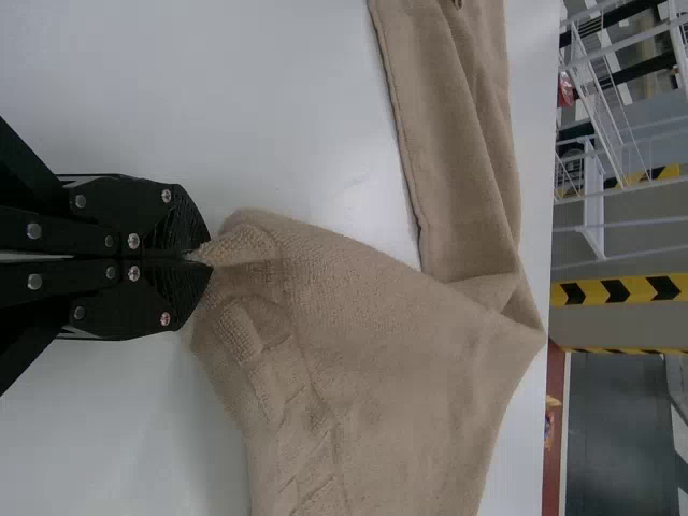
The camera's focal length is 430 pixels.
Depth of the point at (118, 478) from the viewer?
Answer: about 16.9 centimeters
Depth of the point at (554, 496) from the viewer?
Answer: about 238.8 centimeters
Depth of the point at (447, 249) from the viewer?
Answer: about 35.6 centimeters
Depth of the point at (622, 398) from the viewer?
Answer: about 368.0 centimeters
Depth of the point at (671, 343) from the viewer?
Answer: about 226.6 centimeters
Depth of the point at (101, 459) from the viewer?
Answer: about 16.6 centimeters
